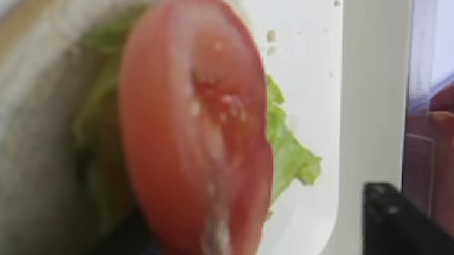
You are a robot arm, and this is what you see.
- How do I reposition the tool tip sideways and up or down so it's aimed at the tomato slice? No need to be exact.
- The alignment correction needed for the tomato slice in the gripper's own frame is 14 mm left and 21 mm up.
